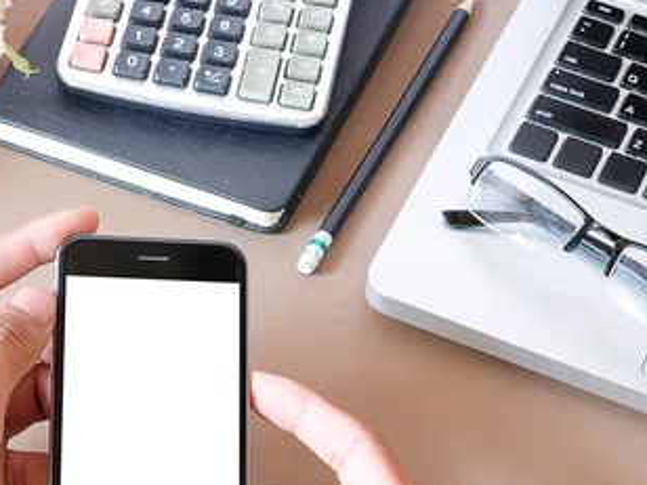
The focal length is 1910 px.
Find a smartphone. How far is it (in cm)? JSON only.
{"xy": [148, 433], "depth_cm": 66.6}
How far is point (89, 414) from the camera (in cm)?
66.8
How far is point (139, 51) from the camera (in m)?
0.77
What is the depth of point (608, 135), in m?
0.76
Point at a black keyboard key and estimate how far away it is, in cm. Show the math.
Pixel: (578, 122)
Endpoints: (532, 106), (624, 135)
Size in the image = √((624 − 532)² + (135 − 106)²) = 96 px
Real size ≈ 3.9 cm
Distance = focal length × real size ÷ size in the image = 1910 × 3.9 ÷ 96 = 77.6 cm
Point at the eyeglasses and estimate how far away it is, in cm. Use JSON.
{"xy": [616, 259], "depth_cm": 72.6}
